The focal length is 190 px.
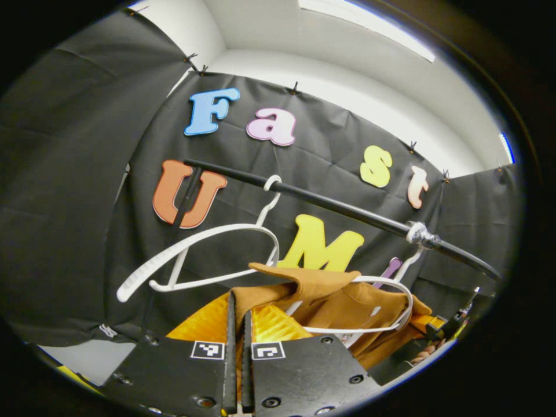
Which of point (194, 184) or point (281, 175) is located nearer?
point (194, 184)

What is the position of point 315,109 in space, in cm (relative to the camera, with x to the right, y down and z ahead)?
(21.6, -56.1, 80.9)

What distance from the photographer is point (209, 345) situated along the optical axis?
60 millimetres

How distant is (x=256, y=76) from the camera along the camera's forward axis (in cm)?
81.1

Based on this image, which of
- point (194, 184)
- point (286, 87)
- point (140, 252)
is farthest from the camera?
point (286, 87)

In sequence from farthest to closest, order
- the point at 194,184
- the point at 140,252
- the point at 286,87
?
the point at 286,87, the point at 140,252, the point at 194,184

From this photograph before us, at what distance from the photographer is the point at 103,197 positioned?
50.8 centimetres

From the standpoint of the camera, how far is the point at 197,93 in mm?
747

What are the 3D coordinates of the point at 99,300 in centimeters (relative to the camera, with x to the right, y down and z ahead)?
(-88.3, 56.1, 49.6)

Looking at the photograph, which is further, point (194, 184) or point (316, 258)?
point (316, 258)

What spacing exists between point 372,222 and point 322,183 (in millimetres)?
569

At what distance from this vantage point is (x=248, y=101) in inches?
30.54

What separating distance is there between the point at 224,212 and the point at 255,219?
0.414ft

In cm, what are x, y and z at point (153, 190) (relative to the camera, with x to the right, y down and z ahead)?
(-53.1, -9.5, 66.8)

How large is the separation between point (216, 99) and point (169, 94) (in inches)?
10.24

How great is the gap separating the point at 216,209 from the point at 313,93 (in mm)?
866

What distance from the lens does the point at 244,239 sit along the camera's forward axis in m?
0.701

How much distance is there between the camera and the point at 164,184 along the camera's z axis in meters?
0.671

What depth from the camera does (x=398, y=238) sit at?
0.780 m

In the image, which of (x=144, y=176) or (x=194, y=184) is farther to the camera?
(x=144, y=176)

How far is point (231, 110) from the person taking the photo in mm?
760

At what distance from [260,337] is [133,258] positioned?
0.894m

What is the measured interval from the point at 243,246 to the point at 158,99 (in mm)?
903
